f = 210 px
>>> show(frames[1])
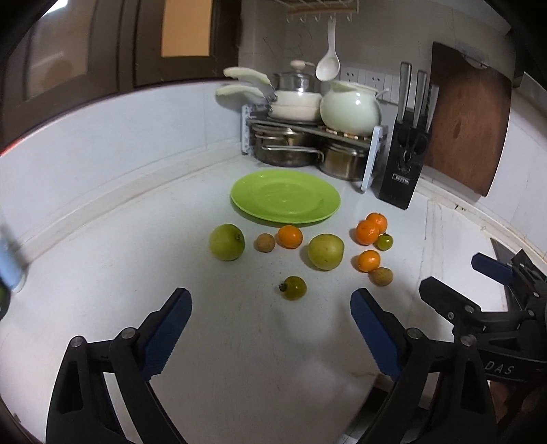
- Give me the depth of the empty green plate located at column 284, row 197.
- 43.2 cm
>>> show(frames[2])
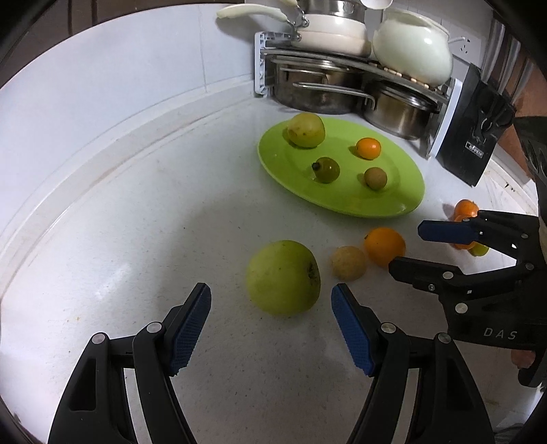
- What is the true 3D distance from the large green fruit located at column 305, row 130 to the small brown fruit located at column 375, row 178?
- 10.3 cm
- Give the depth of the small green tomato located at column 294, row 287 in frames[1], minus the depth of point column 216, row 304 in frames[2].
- 8.7 cm
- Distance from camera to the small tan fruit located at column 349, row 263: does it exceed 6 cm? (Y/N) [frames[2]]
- Y
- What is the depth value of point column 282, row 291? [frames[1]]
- 25.3 cm
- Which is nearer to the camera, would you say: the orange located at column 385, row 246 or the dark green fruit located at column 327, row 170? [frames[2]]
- the orange
